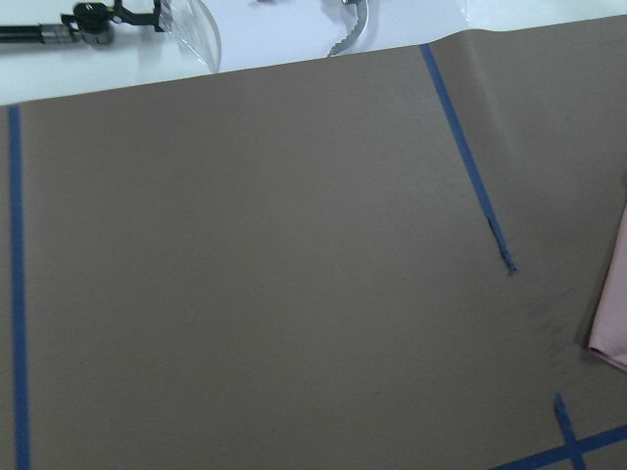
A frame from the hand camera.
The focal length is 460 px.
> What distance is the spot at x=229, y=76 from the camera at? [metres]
Its depth is about 0.445 m.
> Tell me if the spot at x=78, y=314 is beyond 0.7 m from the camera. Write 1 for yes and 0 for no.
0
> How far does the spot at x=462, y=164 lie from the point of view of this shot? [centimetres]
The depth is 43.6 cm.
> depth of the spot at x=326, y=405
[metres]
Its depth is about 0.355 m.
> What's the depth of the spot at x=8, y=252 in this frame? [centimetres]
It's roughly 37.0 cm from the lens.
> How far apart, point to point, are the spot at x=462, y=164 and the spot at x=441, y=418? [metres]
Just about 0.231 m.
